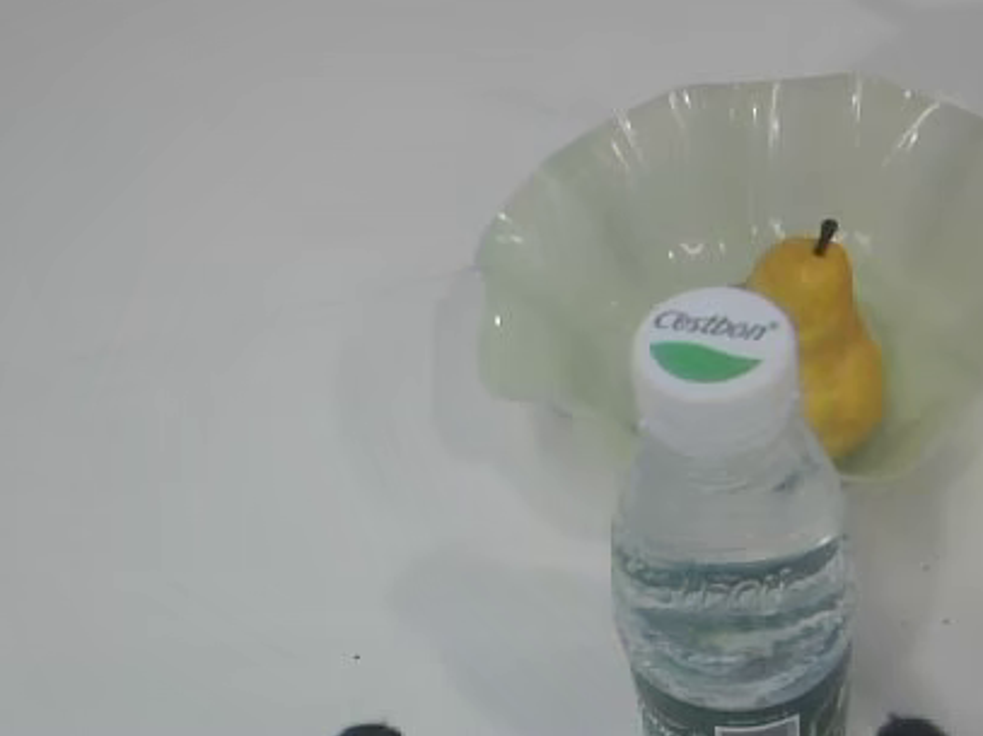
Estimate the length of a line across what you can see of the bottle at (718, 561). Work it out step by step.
Real size ≈ 5.3 cm
Edge pixels: (613, 575), (846, 546)
Apparent size = √((846 - 613)² + (575 - 546)²) = 235 px
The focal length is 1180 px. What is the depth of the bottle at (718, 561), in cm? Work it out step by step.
Depth = focal length · real size / apparent size = 1180 · 5.3 / 235 = 26.6 cm
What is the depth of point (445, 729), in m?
0.386
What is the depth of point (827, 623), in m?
0.275
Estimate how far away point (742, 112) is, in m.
0.489
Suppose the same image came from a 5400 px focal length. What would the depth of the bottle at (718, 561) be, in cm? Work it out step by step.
Depth = focal length · real size / apparent size = 5400 · 5.3 / 235 = 121.8 cm
